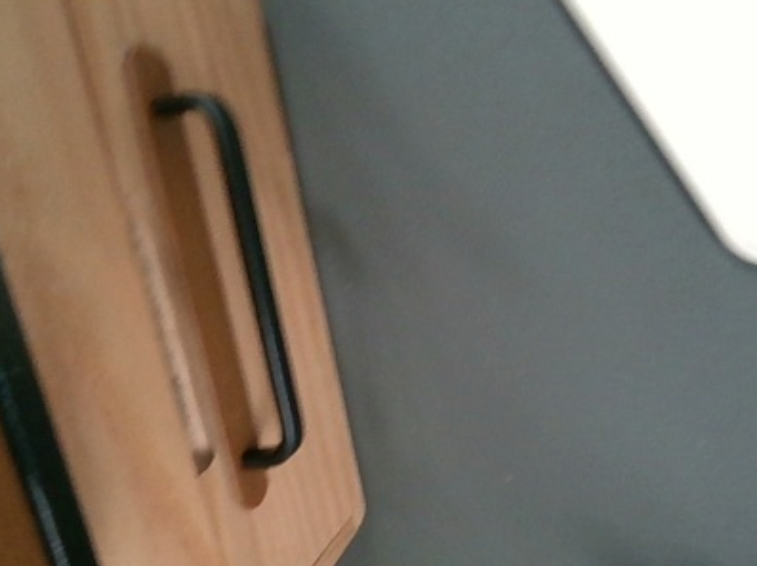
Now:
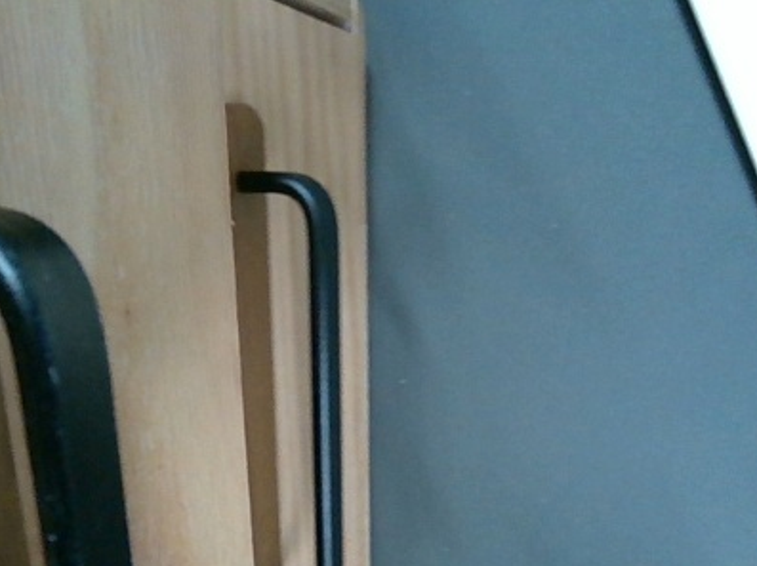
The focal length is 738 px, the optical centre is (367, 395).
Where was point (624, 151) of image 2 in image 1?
[485, 42]
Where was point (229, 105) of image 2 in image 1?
[133, 48]
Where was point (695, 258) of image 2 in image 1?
[562, 121]
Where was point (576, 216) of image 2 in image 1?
[459, 107]
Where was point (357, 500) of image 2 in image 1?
[328, 395]
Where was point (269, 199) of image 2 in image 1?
[186, 123]
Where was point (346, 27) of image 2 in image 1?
out of view
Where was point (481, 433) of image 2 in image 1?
[422, 315]
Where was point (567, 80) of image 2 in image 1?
out of view
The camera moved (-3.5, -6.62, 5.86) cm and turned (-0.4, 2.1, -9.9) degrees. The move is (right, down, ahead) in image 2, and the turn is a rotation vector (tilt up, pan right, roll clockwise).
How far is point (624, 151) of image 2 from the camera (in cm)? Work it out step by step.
Same point in image 1: (485, 42)
Lens distortion: small
Corrected for the turn = (485, 42) rotated by (0.4, -2.1, 9.9) degrees = (517, 61)
Disparity in x = 517 - 624 = -107 px
Pixels from centre = 517 - 367 = 150 px
Depth = (focal length * move right - pixels from centre * move ahead) / disparity = (738 * (-3.5) - 150 * 5.86) / (-107) = (-2583 - 879) / (-107) = -3462 / (-107) = 32.4 cm
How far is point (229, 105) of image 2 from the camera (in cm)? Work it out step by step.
Same point in image 1: (133, 48)
Lens distortion: small
Corrected for the turn = (133, 48) rotated by (0.4, -2.1, 9.9) degrees = (167, 0)
Disparity in y = 0 - 105 = -105 px
Pixels from centre = 0 - 395 = -395 px
Depth = (focal length * move down - pixels from centre * move ahead) / disparity = (738 * (-6.62) - (-395) * 5.86) / (-105) = (-4885.56 - (-2314.7)) / (-105) = -2570.86 / (-105) = 24.5 cm
